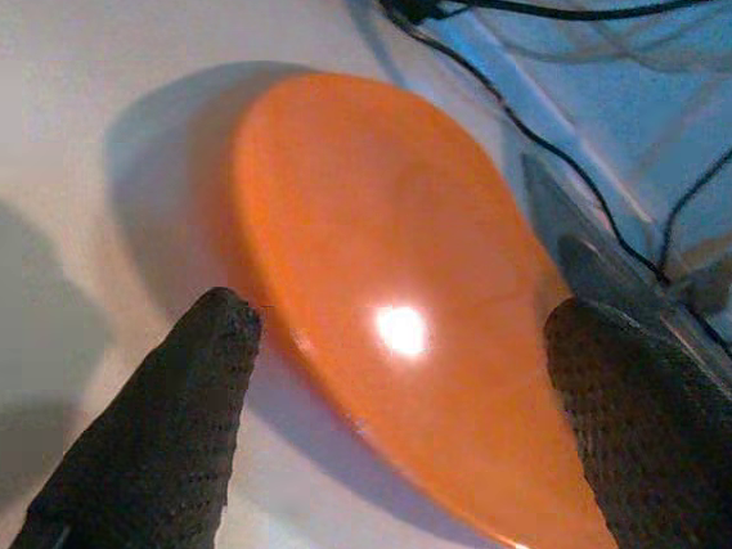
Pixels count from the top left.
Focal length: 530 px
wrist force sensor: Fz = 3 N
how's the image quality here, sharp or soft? It's fairly soft and grainy, with a blown-out glare spot on the orange surface.
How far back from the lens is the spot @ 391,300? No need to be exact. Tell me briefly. Depth: 197 mm.
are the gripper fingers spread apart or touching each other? Spread apart
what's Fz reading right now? 3 N
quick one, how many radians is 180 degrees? 180 degrees is pi radians, about 3.14.
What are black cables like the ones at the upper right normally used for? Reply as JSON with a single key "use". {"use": "carrying power or data between devices"}
